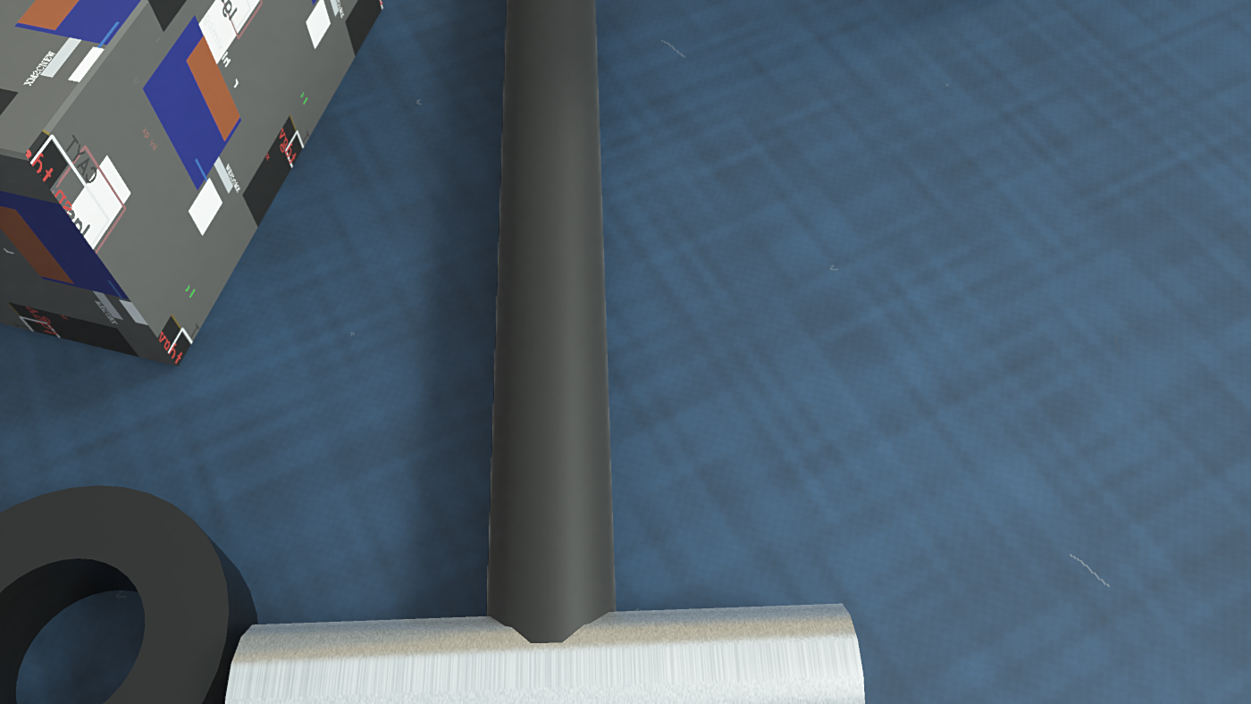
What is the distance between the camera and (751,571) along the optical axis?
215mm

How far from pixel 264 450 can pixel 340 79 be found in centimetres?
11.5

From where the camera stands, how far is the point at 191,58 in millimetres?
218

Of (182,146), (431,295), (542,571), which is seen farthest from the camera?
(431,295)

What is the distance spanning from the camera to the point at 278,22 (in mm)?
248

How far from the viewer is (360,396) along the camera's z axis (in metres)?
0.24

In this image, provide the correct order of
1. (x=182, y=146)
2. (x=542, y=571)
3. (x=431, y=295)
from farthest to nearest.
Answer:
(x=431, y=295), (x=182, y=146), (x=542, y=571)

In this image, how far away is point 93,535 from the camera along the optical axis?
19.8cm

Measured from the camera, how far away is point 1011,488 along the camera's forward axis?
0.23 m

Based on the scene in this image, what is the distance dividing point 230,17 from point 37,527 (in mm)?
116

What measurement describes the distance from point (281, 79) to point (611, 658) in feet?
0.55

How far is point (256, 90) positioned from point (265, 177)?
0.02m

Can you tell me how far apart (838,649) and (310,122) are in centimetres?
19.3

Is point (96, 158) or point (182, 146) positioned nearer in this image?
point (96, 158)

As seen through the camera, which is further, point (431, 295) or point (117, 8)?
point (431, 295)

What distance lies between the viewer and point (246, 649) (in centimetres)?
18.1

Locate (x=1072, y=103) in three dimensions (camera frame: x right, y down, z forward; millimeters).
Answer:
(125, -70, 286)

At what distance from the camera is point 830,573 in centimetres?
21.5

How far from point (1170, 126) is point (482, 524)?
215mm

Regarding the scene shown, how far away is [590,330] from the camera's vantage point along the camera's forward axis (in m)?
0.22

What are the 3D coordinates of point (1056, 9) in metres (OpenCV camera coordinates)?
(0.129, -0.103, 0.306)

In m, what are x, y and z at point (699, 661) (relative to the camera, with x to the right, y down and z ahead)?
(0.013, 0.054, 0.179)
